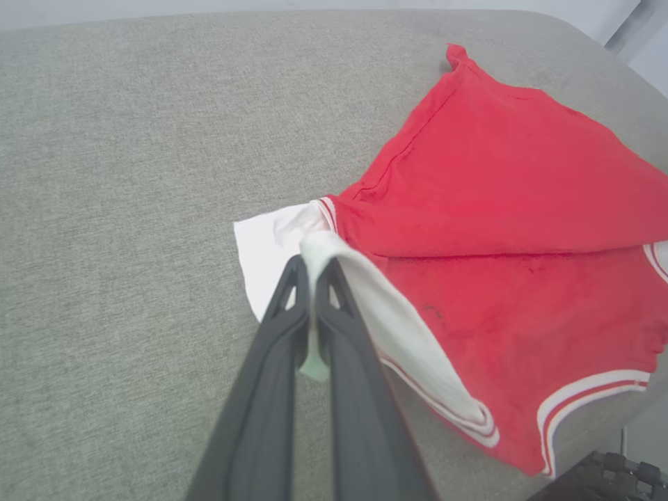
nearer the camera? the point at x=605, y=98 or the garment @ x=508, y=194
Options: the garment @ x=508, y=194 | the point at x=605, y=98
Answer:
the garment @ x=508, y=194
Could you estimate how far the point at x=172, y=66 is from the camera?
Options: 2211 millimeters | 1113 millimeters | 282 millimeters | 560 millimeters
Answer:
282 millimeters
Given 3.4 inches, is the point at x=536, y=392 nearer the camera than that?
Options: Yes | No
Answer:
No
